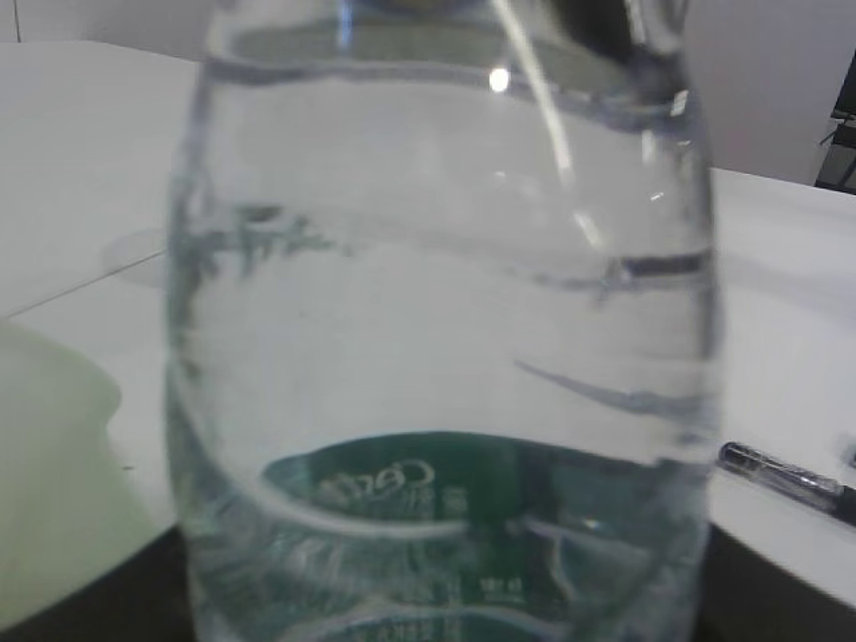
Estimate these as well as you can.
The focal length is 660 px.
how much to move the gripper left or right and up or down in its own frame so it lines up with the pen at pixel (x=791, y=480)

Shift 12.2 cm right and 6.8 cm down.

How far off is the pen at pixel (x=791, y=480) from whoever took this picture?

22.9 cm or so.

